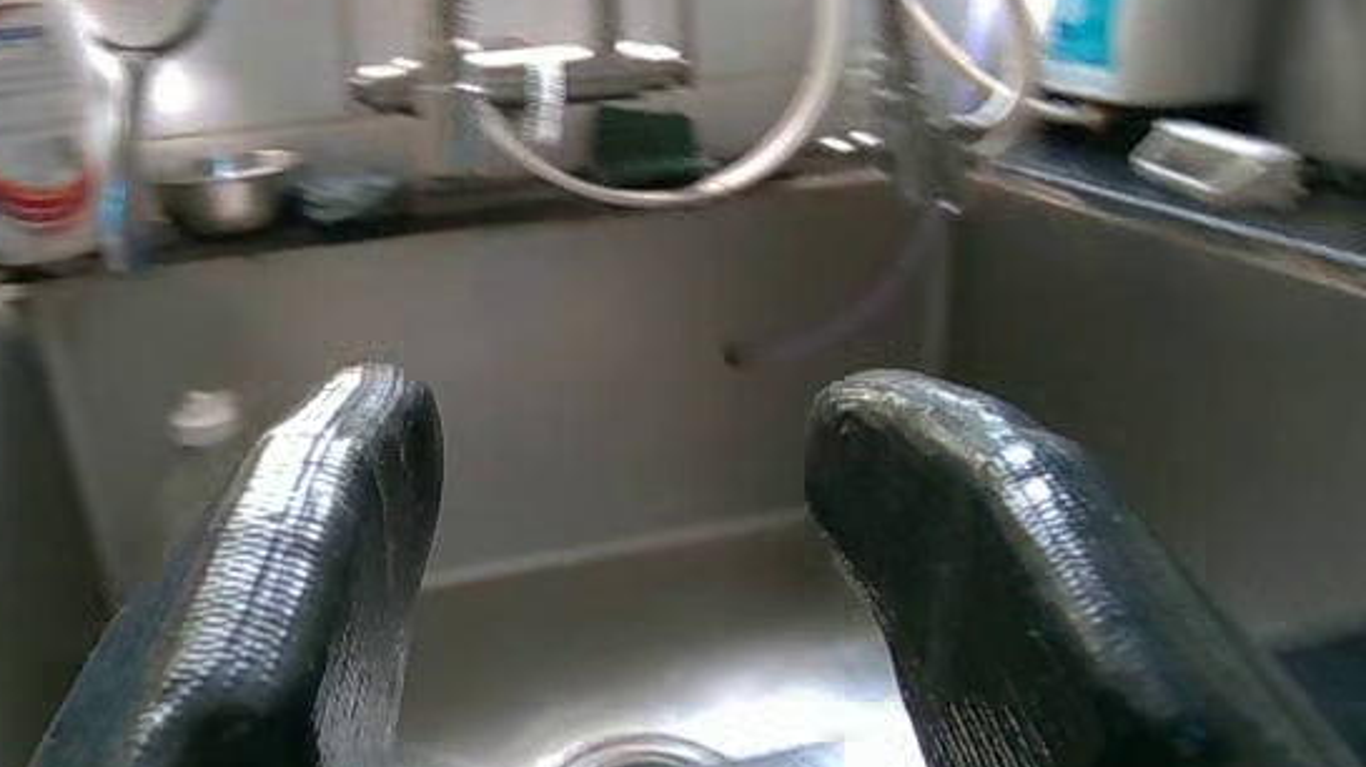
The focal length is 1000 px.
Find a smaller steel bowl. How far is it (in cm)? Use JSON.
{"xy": [216, 196], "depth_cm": 51.8}
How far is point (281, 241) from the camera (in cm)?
52.9
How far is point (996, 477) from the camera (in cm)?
7.1
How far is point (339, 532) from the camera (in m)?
0.07
